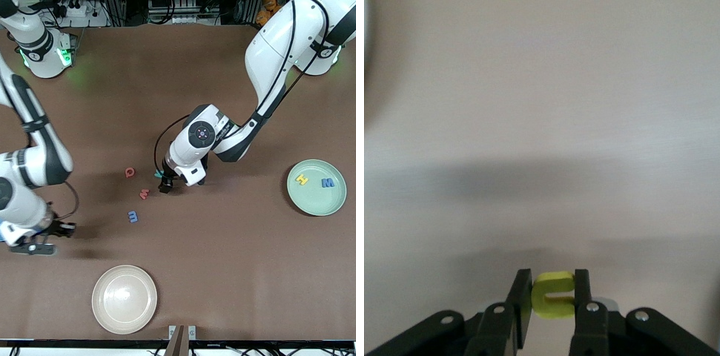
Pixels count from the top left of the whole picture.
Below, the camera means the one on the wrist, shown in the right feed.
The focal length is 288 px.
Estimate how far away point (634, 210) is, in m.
0.214
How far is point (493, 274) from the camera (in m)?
0.220
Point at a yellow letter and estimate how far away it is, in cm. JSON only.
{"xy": [540, 296], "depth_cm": 15.0}
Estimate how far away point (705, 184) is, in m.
0.211
